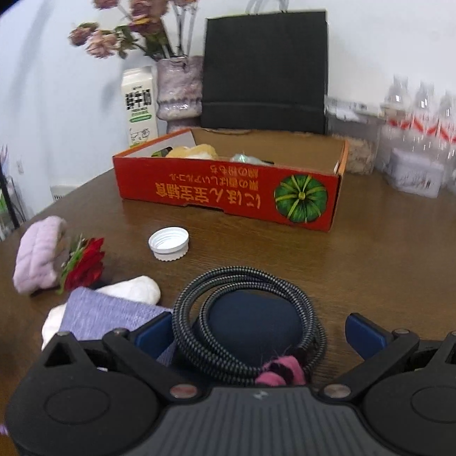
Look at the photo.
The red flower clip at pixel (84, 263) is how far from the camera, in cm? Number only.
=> 18.2
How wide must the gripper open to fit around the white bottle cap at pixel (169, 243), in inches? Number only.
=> 1.6
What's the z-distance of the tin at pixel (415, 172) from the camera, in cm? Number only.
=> 40.0
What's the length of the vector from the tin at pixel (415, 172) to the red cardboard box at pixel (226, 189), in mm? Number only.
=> 345
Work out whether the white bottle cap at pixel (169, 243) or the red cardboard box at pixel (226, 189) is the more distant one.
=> red cardboard box
